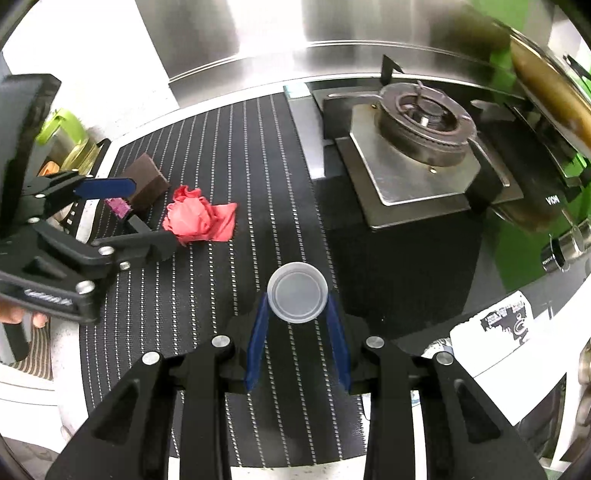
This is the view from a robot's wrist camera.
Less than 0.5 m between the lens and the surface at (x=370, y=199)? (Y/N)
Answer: Y
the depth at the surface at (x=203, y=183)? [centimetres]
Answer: 24.0 cm
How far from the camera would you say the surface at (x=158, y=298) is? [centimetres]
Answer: 18.8 cm
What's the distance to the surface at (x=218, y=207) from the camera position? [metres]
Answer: 0.197 m
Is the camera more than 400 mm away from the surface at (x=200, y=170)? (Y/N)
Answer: N
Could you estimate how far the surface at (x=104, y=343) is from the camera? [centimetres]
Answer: 17.1 cm
